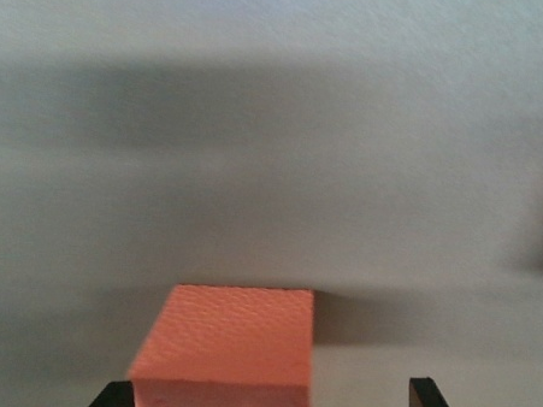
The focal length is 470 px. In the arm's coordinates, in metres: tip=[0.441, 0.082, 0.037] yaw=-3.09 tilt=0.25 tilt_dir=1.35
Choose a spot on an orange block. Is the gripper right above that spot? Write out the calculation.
Orange block: at (222, 366)
Going straight down, the gripper lands at: (272, 387)
Gap right in the image: about -0.015 m
Gap up in the image: about 0.013 m
Image right, in the arm's axes = (cos(yaw), sin(yaw)) = (cos(-3.09), sin(-3.09)) = (-0.999, -0.052)
Image up, in the arm's axes = (-sin(yaw), cos(yaw)) = (0.052, -0.999)
Move = gap right * image right + gap up * image up = -0.015 * (-0.999, -0.052) + 0.013 * (0.052, -0.999) = (0.016, -0.012) m
New position = tip + move = (0.441, 0.082) + (0.016, -0.012) = (0.457, 0.070) m
Distance to move = sqrt(0.016^2 + (-0.012)^2) = 0.02000 m
Lined up (within 0.02 m)? 0.02000 >= 0.02, so no
